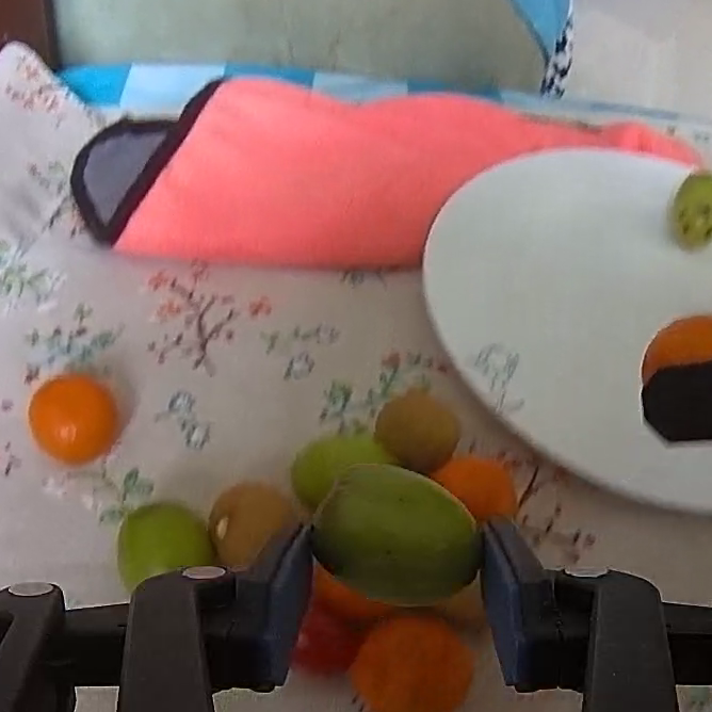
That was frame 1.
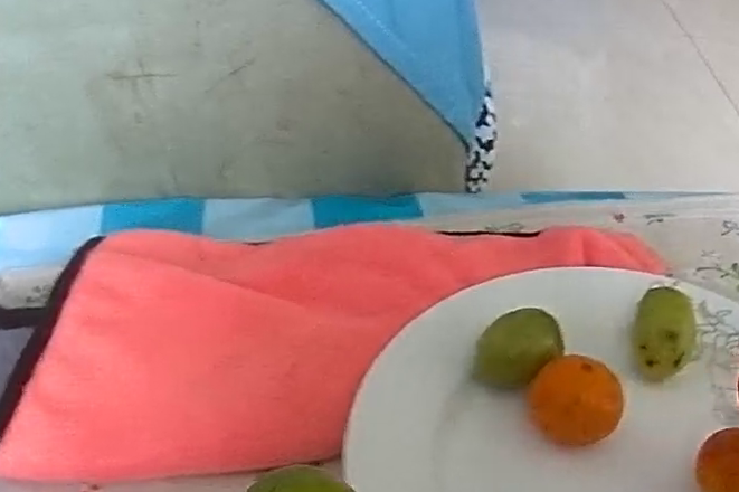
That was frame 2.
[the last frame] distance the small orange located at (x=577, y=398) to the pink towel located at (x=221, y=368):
12.8 cm
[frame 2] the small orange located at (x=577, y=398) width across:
3.4 cm
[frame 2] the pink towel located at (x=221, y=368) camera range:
30.4 cm
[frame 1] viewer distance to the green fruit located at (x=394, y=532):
14.4 cm
